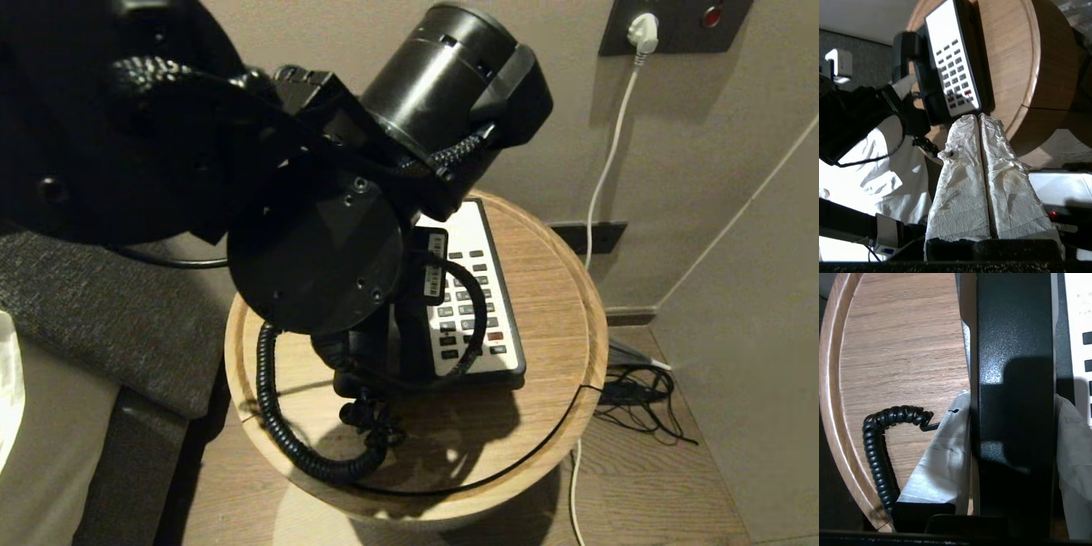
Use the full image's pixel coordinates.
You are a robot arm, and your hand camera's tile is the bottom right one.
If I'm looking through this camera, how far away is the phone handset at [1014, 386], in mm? approximately 109 millimetres
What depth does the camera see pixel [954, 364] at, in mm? approximately 219 millimetres
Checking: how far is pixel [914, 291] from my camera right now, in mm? approximately 224 millimetres
